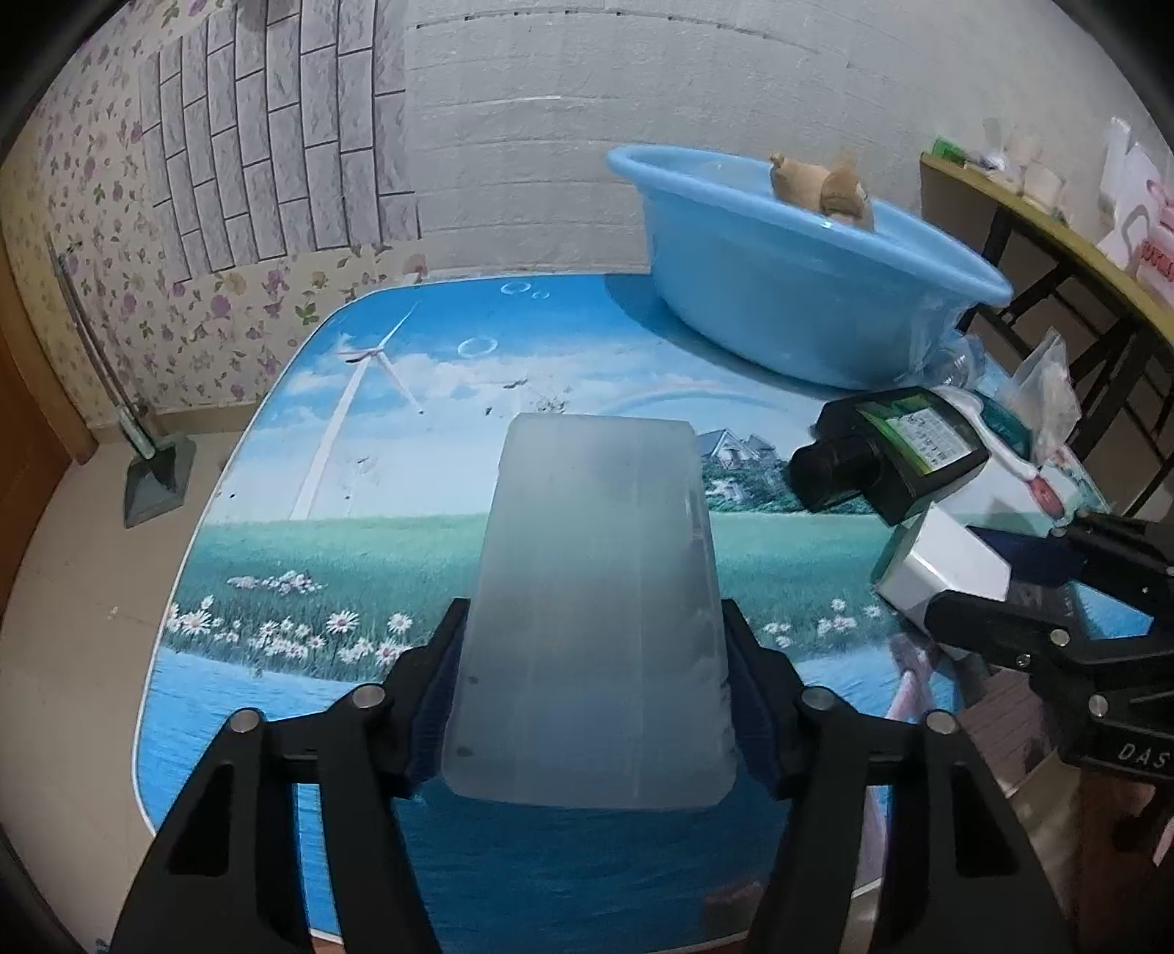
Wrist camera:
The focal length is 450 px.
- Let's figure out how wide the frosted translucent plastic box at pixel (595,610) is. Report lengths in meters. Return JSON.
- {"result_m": 0.06}
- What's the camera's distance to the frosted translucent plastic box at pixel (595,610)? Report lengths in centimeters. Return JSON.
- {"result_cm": 10}
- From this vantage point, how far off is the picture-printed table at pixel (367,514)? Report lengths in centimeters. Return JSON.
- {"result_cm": 15}
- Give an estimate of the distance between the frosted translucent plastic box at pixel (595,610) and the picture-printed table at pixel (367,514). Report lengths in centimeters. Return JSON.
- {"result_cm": 10}
